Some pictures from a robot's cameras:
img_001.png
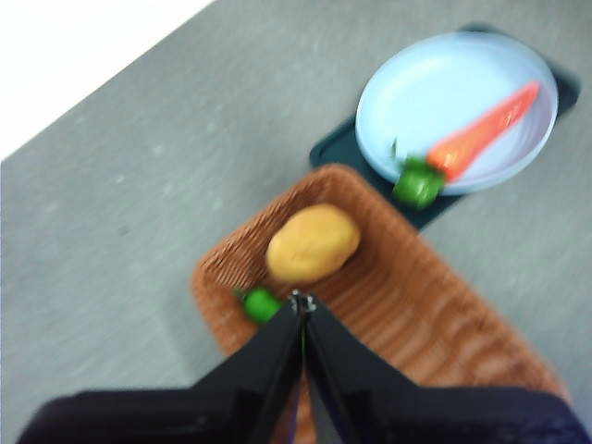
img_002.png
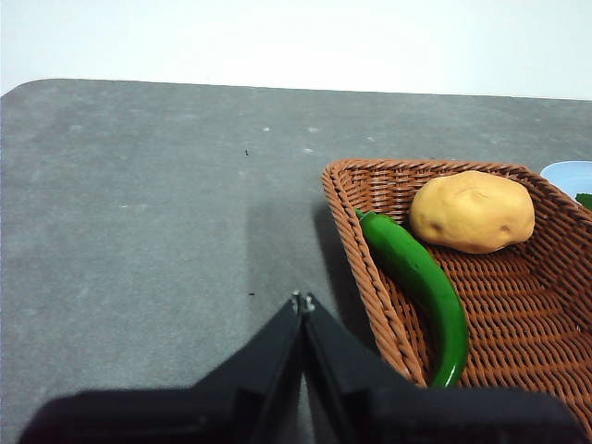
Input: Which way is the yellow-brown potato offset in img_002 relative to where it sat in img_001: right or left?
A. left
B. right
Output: B. right
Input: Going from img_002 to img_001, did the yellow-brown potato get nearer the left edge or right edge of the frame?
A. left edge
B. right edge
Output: A. left edge
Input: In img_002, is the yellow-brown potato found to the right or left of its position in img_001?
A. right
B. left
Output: A. right
